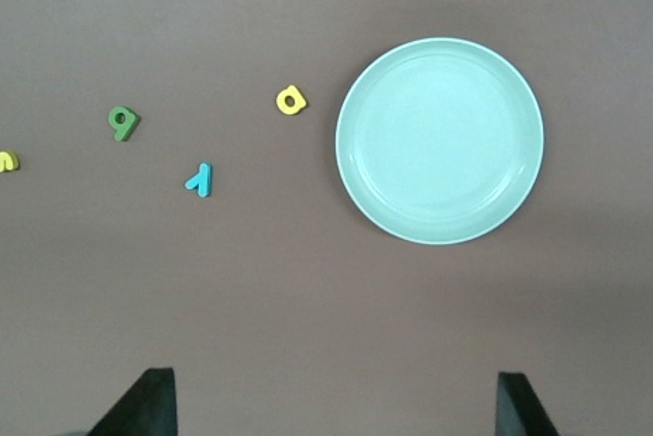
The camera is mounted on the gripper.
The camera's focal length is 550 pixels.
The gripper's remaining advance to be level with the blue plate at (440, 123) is 15.1 inches.
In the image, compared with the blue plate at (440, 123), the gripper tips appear lower.
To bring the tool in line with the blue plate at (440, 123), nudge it right.
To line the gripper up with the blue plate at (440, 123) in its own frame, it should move 3.0 inches to the right and 3.0 inches up.
